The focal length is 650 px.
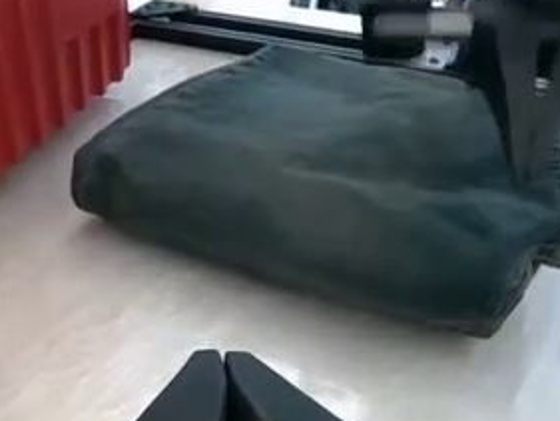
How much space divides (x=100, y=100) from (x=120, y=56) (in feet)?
0.203

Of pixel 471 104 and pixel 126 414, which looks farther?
pixel 471 104

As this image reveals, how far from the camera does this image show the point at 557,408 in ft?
1.055

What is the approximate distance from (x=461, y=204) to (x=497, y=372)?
8.6 centimetres

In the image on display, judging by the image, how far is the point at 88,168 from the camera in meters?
0.392

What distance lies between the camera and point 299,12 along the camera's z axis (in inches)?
30.56

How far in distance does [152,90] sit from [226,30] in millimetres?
145

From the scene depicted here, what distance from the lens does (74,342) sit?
332 millimetres

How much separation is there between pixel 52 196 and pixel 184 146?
12.6cm

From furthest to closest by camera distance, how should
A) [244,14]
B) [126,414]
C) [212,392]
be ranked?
[244,14] → [126,414] → [212,392]

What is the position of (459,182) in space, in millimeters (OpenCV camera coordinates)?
(97, -14, 385)

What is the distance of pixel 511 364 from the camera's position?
0.343 meters

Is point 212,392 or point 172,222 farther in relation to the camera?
point 172,222

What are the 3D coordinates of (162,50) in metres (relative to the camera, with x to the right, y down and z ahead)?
(-0.129, -0.173, 0.706)

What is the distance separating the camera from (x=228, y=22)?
2.403 feet

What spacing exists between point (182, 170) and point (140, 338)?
0.334 feet

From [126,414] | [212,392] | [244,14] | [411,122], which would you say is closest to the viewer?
[212,392]

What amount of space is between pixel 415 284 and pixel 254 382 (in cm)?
25.5

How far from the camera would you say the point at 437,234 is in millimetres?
339

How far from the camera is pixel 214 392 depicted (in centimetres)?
8.5

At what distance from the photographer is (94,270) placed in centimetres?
38.5

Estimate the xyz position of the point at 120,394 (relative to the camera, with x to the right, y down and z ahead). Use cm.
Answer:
(-7.9, 9.1, 30.5)
